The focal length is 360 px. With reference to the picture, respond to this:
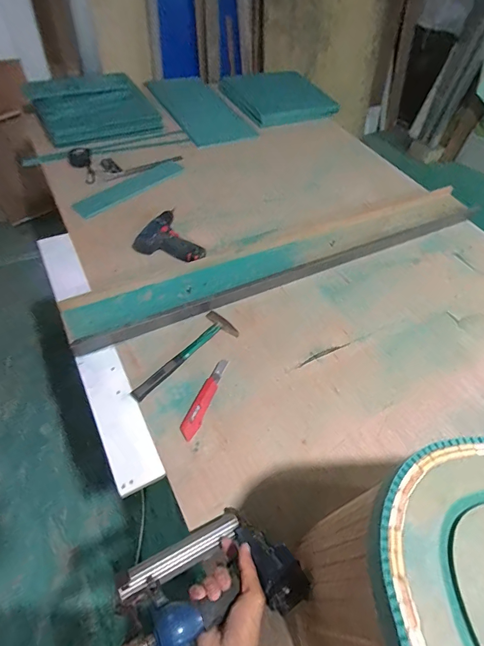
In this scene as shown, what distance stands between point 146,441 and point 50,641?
0.933 meters

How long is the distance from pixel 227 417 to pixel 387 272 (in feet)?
2.025

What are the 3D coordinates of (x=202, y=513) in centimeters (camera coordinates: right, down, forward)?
(-6.8, 33.2, 62.6)

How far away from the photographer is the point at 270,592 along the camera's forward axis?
18.10 inches

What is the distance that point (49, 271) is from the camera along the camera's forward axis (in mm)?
1030

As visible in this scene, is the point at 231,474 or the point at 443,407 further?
the point at 443,407

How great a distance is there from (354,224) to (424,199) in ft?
0.980

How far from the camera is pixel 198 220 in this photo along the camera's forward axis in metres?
1.065

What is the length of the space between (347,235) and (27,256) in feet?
6.406

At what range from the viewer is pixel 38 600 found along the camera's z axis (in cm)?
113.2

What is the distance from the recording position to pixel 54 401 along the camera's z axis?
154.4 centimetres

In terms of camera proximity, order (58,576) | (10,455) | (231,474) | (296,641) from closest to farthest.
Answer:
(296,641) → (231,474) → (58,576) → (10,455)

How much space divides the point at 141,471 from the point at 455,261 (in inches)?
40.34

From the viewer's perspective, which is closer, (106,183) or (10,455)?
(106,183)

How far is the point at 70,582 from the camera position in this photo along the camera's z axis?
1170 millimetres

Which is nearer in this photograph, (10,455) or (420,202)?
(420,202)

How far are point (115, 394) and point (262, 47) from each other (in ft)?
7.568

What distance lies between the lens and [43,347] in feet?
5.531

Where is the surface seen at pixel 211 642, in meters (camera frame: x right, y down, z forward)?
(-0.036, 0.382, 0.430)

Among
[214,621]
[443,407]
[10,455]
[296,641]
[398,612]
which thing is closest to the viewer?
[398,612]

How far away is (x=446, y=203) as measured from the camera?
122.2 centimetres

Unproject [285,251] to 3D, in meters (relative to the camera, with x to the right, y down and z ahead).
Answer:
(0.123, -0.205, 1.034)

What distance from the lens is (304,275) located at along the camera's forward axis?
961mm
